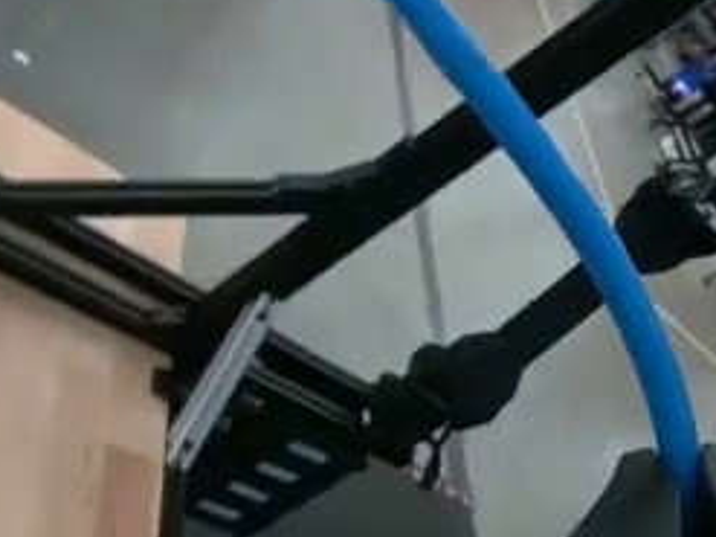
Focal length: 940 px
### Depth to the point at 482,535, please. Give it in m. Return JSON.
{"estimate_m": 2.49}

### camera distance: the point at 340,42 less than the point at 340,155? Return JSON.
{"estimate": false}

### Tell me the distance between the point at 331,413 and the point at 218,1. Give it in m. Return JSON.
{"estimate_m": 2.35}

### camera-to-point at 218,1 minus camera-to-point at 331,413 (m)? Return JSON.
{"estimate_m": 2.12}

